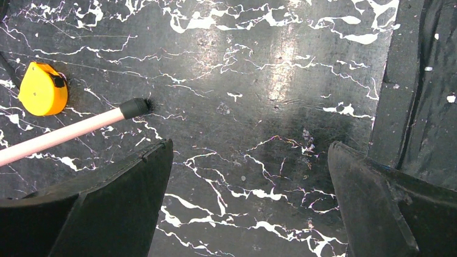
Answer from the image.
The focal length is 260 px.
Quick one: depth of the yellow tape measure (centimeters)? 31.3 cm
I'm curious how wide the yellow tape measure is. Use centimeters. 5.9 cm
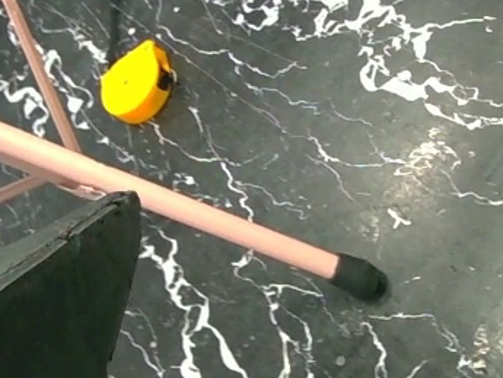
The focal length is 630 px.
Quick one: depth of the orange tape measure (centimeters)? 48.5 cm
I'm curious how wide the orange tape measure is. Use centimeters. 6.0 cm
